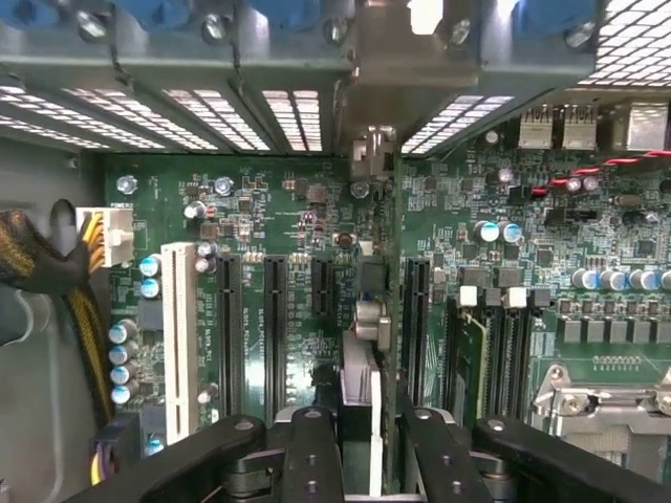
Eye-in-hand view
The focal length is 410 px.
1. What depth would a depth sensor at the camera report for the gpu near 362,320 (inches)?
About 5.4 inches.
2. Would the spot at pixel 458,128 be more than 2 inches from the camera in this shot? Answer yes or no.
Yes.
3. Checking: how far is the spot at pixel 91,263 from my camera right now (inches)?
About 5.7 inches.
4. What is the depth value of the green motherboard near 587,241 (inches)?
About 7.2 inches.
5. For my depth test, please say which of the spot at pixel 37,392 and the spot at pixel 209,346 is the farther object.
The spot at pixel 209,346.
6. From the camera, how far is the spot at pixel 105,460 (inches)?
About 6.4 inches.
